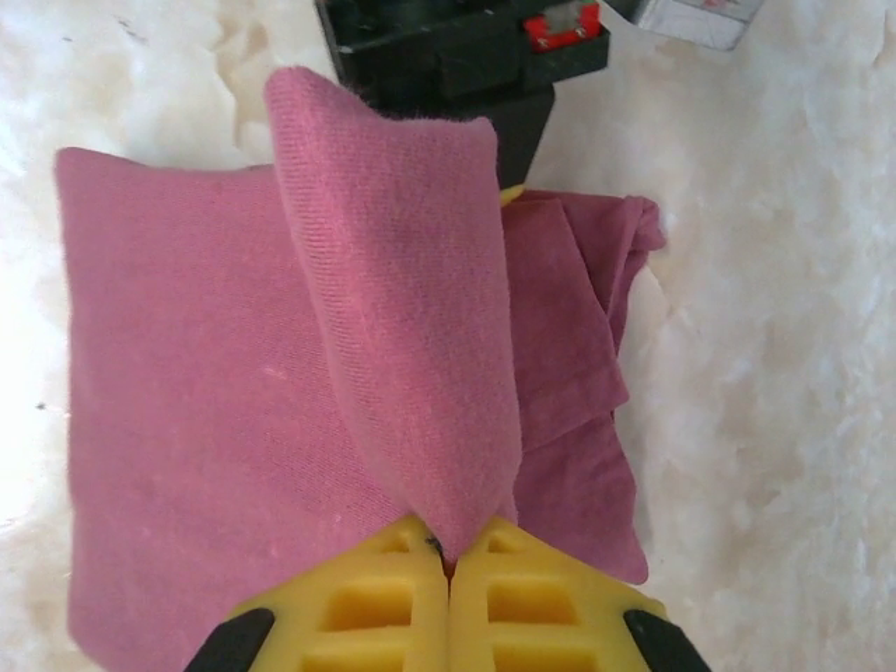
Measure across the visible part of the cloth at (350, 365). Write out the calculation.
Actual size ≈ 21.7 cm
Endpoints: (71, 374), (615, 358)
Size in the image = √((615 − 71)² + (374 − 358)²) = 544 px
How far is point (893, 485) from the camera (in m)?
0.319
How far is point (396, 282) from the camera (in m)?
0.073
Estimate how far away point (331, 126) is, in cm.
6.9
